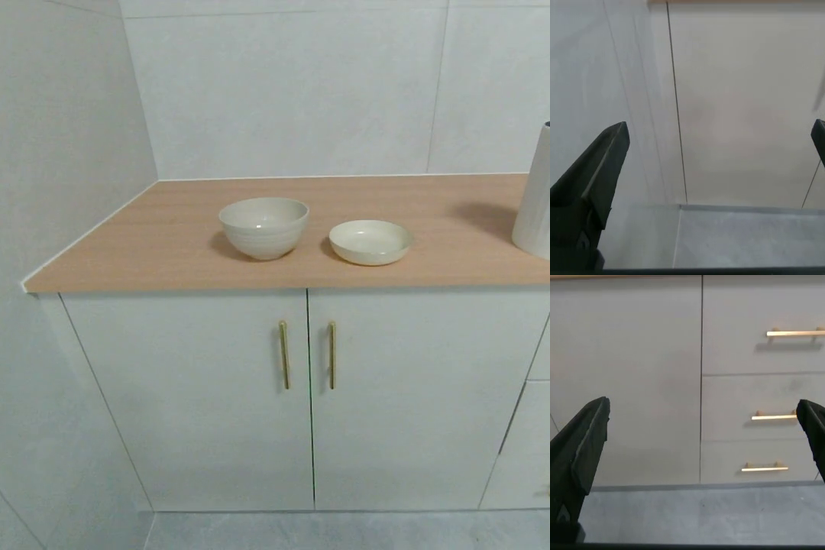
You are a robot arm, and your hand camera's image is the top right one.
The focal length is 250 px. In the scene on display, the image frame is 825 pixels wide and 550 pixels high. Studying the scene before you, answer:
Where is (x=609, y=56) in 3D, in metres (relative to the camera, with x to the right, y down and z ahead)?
(-0.092, -0.095, 0.298)

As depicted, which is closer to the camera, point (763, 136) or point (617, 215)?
point (617, 215)

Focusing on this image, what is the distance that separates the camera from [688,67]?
539 mm

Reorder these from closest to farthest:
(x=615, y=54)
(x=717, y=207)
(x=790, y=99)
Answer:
1. (x=615, y=54)
2. (x=790, y=99)
3. (x=717, y=207)

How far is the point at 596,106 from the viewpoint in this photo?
0.273m

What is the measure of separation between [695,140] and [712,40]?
270 mm

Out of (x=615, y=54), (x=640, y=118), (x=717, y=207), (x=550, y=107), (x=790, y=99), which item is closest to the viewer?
(x=550, y=107)

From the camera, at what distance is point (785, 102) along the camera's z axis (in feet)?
1.884

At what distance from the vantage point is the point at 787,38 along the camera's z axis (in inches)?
18.88

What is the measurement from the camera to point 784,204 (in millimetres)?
815

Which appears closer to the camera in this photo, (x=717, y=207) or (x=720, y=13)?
(x=720, y=13)

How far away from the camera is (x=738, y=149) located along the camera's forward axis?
0.679 meters

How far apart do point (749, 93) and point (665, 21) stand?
239mm

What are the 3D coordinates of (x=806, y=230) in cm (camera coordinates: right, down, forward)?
(43.2, 33.5, 85.7)

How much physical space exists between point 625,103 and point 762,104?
1.148ft

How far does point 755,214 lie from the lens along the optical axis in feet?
3.032

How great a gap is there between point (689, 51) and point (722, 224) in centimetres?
63.8

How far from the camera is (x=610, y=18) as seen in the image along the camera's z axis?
29.8cm

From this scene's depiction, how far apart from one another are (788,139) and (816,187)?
9.17 inches

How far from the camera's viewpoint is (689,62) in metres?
0.532

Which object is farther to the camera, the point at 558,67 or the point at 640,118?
the point at 640,118

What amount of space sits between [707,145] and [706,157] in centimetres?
4.6

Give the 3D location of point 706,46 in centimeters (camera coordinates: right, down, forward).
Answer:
(4.0, -18.5, 50.6)
